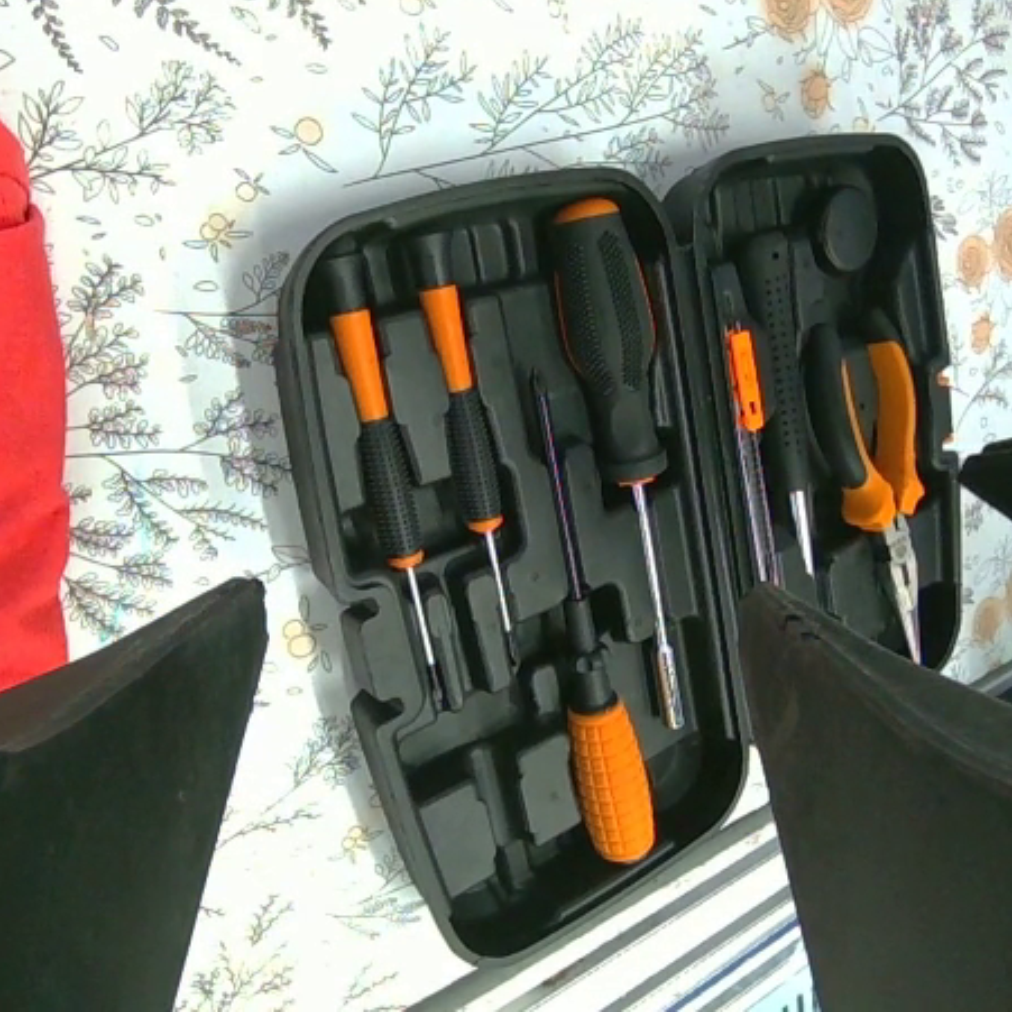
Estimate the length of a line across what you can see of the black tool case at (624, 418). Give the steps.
Real size: about 25.0 cm
Edges: (583, 169), (695, 842)
Apparent size = sqrt((695 - 583)^2 + (842 - 169)^2) = 682 px
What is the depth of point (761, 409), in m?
0.344
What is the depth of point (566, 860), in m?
0.320
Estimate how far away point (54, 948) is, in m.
0.083
